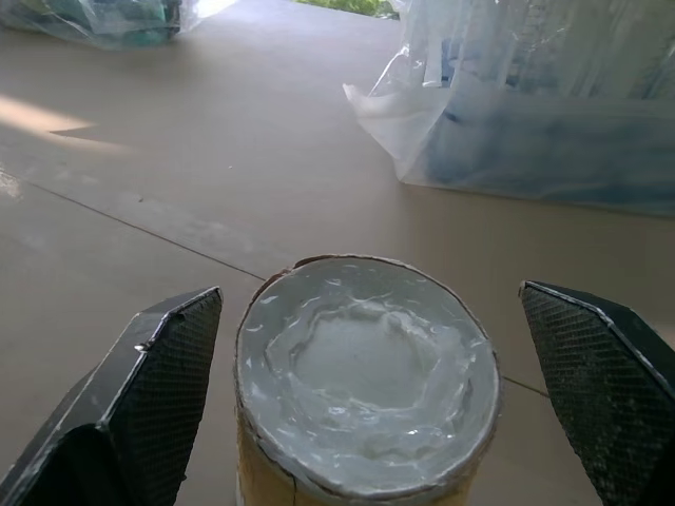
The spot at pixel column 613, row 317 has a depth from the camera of 7 cm.
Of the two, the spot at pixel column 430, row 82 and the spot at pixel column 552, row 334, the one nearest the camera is the spot at pixel column 552, row 334.
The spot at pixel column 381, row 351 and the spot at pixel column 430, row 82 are 17 cm apart.
